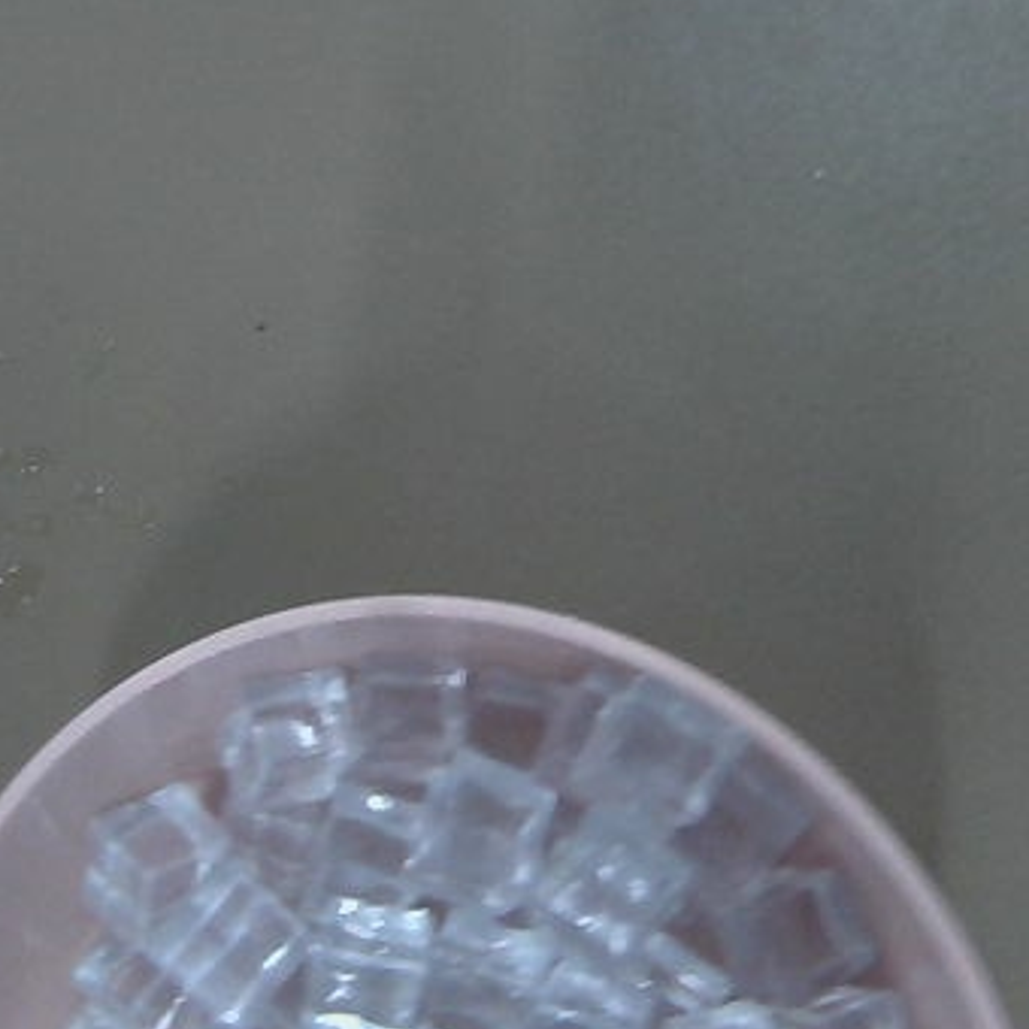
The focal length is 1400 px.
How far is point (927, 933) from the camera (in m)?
0.23
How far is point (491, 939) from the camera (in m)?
0.27
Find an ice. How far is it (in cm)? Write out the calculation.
Location: (482, 833)
Endpoints: (463, 897), (501, 763)
Size in the image = sqrt((501 - 463)**2 + (897 - 763)**2) = 139 px
Real size ~ 2.7 cm
Distance from the camera = focal length * real size / size in the image = 1400 * 2.7 / 139 = 27.2 cm
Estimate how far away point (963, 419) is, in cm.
32.2
